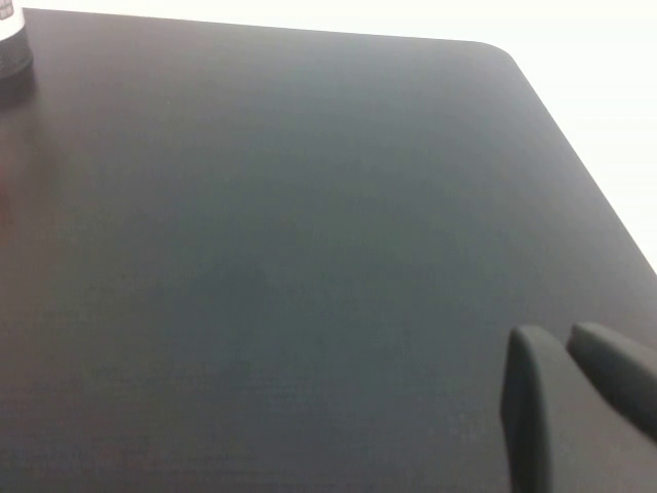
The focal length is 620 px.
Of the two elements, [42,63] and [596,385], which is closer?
[596,385]

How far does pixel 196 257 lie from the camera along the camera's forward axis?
0.29 metres

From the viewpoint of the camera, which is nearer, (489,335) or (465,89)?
(489,335)

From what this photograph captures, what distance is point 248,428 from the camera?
23.0 centimetres

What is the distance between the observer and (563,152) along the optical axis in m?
0.44

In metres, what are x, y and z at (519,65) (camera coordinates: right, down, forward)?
(0.177, -0.167, 0.551)

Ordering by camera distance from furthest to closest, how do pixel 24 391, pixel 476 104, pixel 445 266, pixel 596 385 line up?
1. pixel 476 104
2. pixel 445 266
3. pixel 24 391
4. pixel 596 385

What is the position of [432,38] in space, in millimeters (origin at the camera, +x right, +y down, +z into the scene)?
(100, -191, 553)

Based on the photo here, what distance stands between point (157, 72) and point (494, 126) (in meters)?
0.24

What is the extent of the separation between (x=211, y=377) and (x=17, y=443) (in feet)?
0.23

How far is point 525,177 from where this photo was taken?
1.325ft

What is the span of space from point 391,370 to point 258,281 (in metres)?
0.07

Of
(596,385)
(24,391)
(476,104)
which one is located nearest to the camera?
(596,385)

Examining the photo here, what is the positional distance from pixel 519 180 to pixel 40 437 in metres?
0.31

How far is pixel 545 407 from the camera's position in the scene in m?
0.08

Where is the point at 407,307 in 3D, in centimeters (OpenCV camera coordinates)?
(4.1, 2.6, 29.2)

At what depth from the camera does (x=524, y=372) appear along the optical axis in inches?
3.91

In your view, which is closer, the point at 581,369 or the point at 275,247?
the point at 581,369

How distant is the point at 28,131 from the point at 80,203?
0.07 metres

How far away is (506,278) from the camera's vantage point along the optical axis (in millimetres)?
321

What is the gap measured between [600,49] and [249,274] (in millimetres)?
400

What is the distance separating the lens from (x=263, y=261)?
299 mm

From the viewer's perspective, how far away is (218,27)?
19.72 inches
